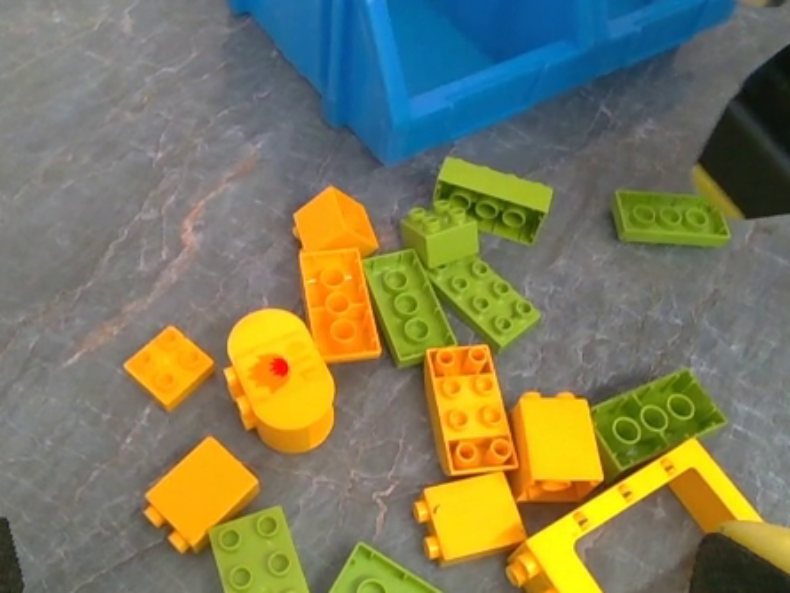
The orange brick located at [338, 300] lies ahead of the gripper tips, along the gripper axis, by 25.0 centimetres.
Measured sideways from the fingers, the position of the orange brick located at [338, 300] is 0.9 centimetres to the left.
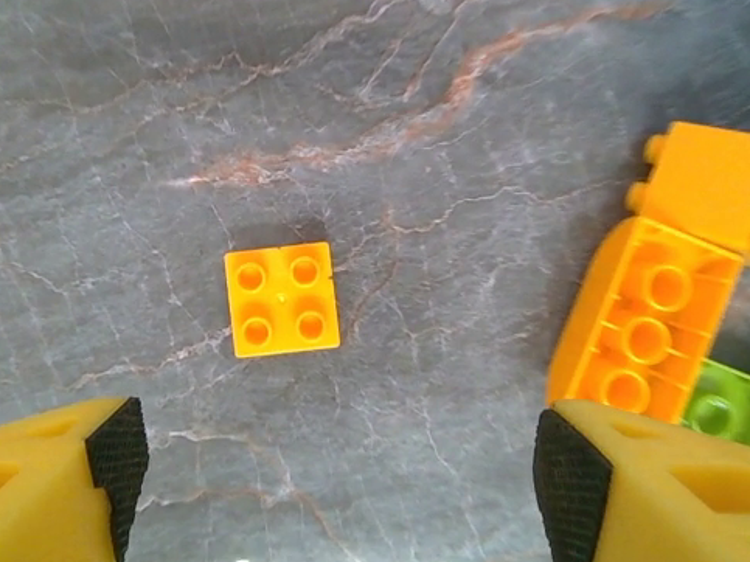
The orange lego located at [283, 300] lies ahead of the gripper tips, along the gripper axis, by 8.2 centimetres.
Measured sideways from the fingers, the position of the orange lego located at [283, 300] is 1.7 centimetres to the left.
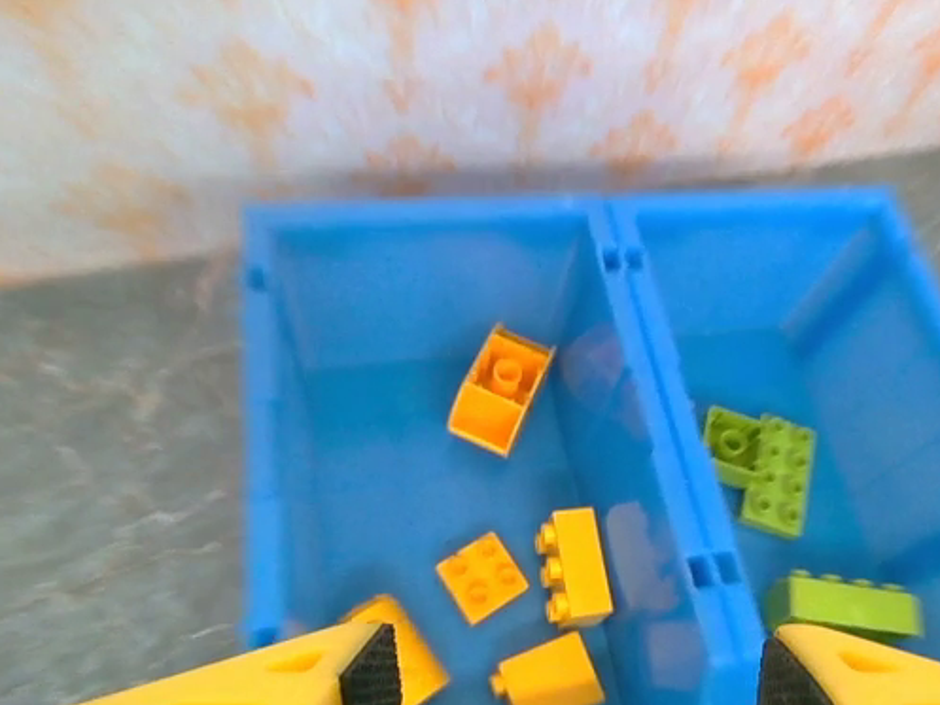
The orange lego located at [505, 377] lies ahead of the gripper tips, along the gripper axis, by 26.0 centimetres.
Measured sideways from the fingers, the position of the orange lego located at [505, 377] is 3.6 centimetres to the left.
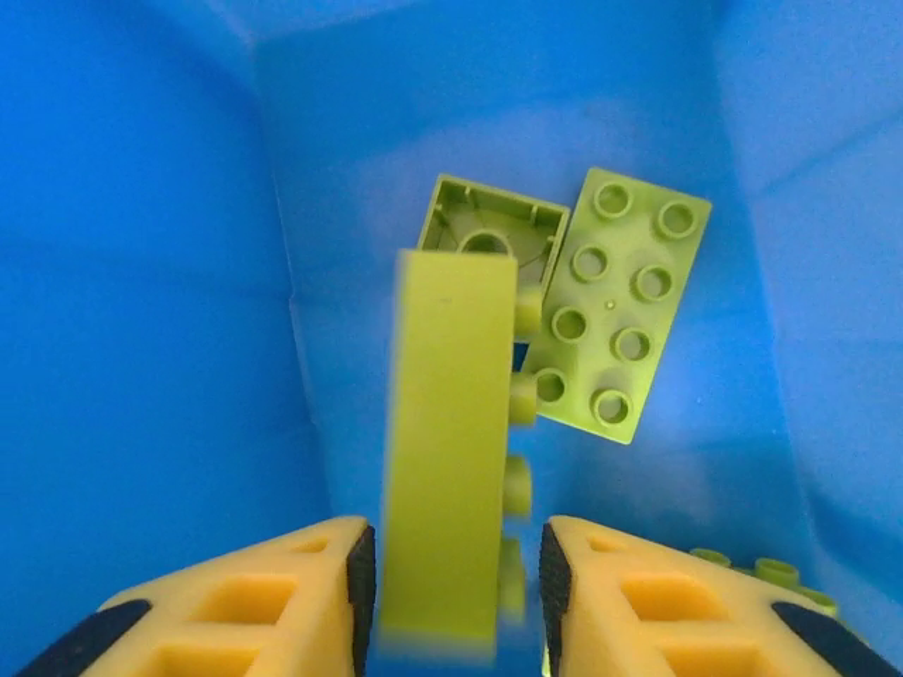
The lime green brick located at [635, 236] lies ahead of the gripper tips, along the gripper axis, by 6.2 centimetres.
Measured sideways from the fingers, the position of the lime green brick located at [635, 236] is 4.3 centimetres to the right.
